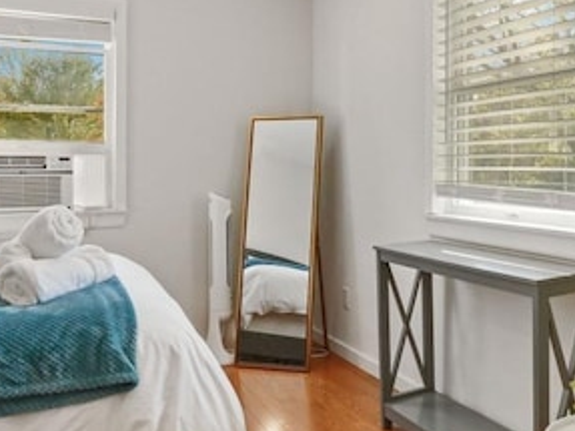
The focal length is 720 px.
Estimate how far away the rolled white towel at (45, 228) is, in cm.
232.0
